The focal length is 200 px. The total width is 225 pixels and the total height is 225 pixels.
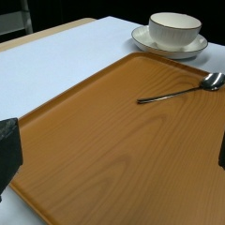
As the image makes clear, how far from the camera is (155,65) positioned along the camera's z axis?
1.416 feet

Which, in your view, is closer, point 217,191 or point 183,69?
point 217,191

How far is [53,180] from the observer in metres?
0.214

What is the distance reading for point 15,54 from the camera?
1.432 feet

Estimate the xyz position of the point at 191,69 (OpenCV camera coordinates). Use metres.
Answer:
(0.158, -0.085, 0.414)

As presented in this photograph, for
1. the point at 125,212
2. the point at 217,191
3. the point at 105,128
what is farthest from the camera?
the point at 105,128

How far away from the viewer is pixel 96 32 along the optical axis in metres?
0.569

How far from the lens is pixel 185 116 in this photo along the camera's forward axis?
31.1 centimetres

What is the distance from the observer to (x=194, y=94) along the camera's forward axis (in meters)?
0.360

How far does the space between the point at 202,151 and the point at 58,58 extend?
1.091 feet

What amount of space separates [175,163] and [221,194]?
0.054 metres

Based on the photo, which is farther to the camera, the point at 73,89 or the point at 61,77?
the point at 61,77

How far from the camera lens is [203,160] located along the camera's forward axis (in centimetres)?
25.1

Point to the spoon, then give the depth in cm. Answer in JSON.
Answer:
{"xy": [186, 91], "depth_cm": 36.0}

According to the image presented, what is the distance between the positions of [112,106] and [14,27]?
4.581 ft

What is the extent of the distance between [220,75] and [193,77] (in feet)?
0.152

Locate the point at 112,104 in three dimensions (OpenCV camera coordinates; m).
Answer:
(0.000, -0.013, 0.320)

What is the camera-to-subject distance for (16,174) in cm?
21.2
